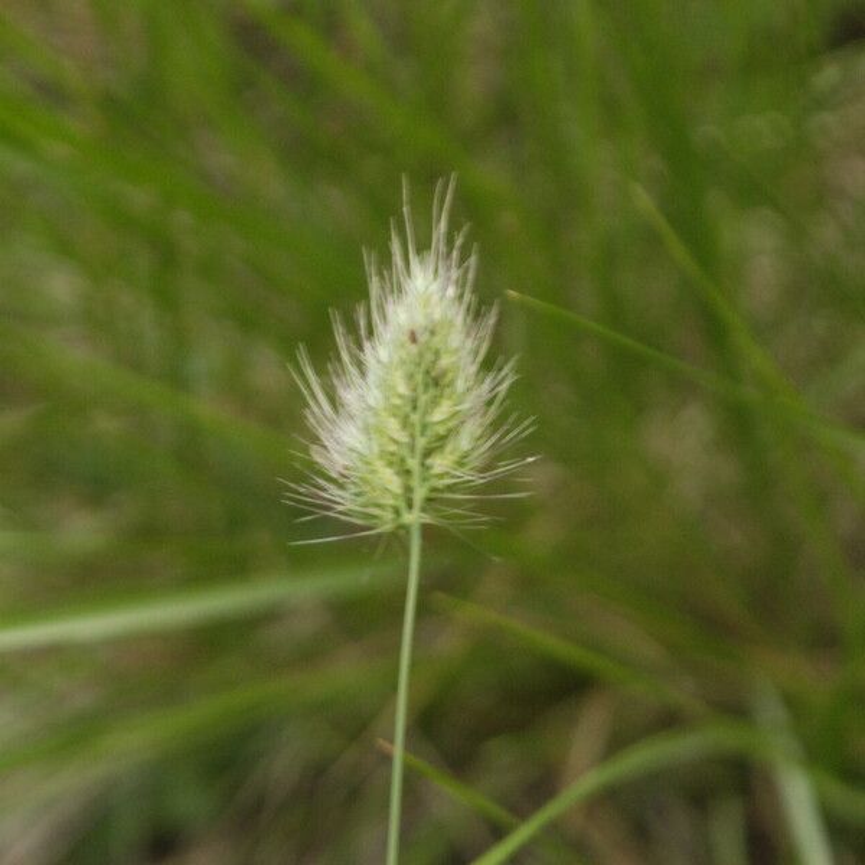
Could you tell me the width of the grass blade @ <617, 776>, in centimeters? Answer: 0.3 cm
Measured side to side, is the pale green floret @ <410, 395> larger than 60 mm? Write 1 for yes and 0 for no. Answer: 0
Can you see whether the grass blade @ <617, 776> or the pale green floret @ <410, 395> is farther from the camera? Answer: The grass blade.
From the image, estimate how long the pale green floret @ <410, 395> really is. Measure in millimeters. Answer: Approximately 37 mm.
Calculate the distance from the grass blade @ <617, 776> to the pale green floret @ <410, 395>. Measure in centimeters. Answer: They're about 7.3 cm apart.
